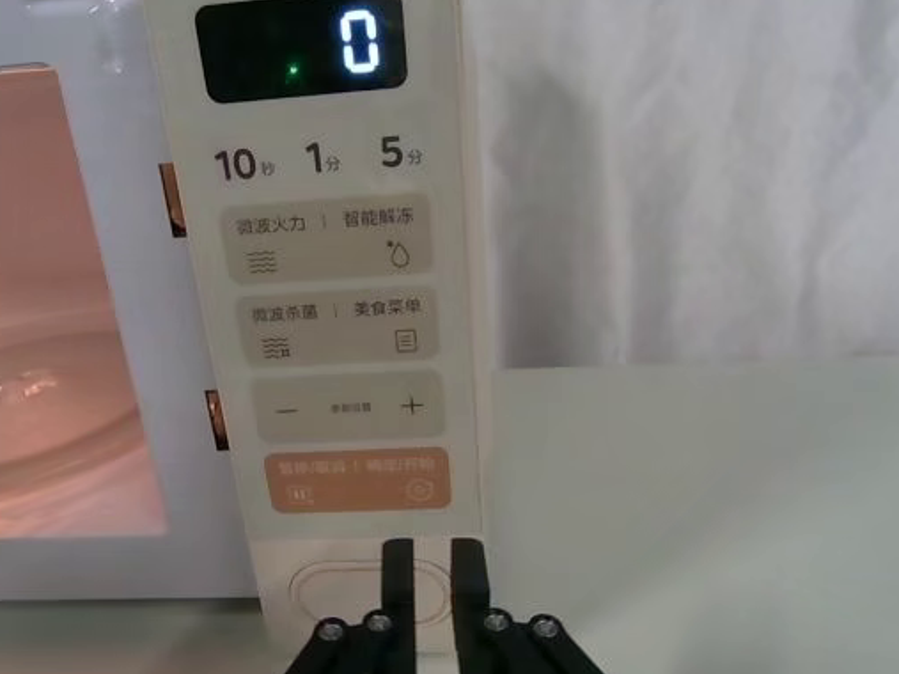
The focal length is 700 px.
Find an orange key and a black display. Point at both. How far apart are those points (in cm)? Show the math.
Orange key: pixel (348, 483), depth ≈ 22.4 cm
Black display: pixel (302, 41), depth ≈ 17.6 cm
Offset in the image plane ≈ 12.3 cm
Depth offset = 22.4 − 17.6 = 4.8 cm
Straight-line distance = √(offset in the image plane² + depth offset²) = √(12.3² + 4.8²) = 13.2 cm
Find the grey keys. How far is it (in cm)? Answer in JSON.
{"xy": [332, 240], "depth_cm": 19.5}
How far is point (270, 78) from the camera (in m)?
0.180
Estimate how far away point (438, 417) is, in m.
0.213
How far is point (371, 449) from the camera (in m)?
0.219
